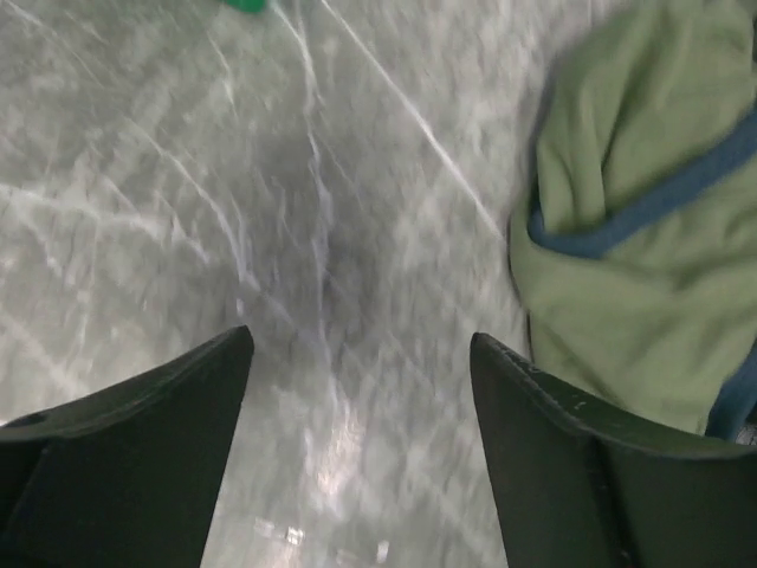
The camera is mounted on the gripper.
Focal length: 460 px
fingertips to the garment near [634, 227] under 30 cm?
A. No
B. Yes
B. Yes
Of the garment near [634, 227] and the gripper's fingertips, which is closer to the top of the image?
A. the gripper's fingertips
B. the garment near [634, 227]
B. the garment near [634, 227]
